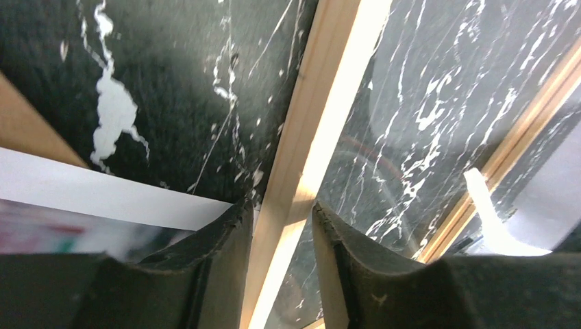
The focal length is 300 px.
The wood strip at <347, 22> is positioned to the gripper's right.
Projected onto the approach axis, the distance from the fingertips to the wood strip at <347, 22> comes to 0.8 in.
